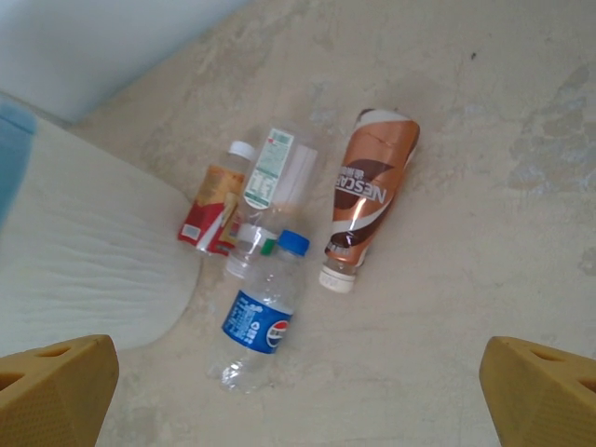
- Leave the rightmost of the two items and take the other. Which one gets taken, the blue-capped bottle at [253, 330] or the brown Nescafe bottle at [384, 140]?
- the blue-capped bottle
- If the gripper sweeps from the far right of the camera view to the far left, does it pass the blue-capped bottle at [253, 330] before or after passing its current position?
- after
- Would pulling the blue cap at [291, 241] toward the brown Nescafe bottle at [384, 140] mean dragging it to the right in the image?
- yes
